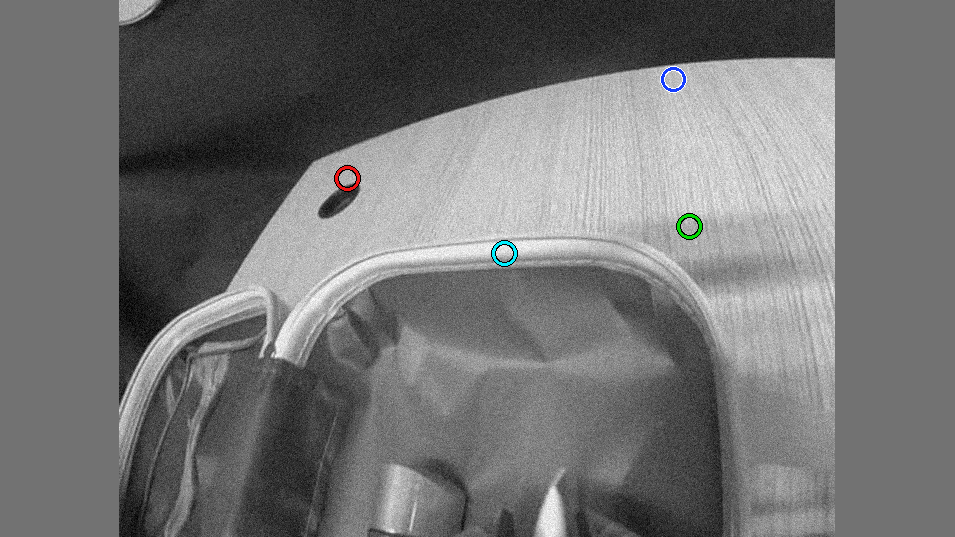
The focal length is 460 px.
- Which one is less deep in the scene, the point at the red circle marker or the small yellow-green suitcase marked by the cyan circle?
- the small yellow-green suitcase marked by the cyan circle
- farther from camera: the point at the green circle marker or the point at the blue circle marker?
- the point at the blue circle marker
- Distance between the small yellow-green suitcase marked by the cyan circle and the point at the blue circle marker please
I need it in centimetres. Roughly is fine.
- 29 cm
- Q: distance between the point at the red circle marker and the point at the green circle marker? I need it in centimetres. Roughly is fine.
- 36 cm
